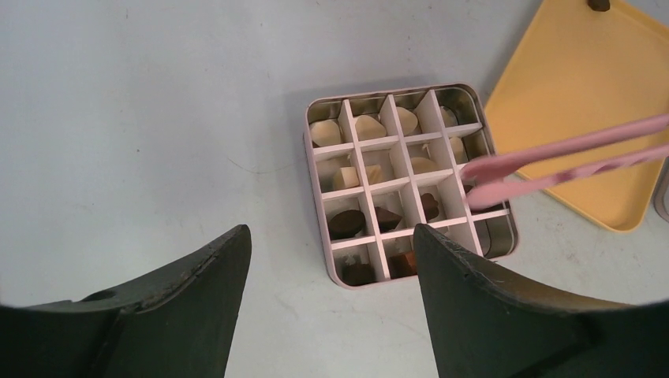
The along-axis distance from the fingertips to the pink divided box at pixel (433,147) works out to 7 in.
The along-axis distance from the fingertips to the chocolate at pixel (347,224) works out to 4 in.
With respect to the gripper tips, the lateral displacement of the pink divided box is 4 in right.
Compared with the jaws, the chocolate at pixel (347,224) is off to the right.
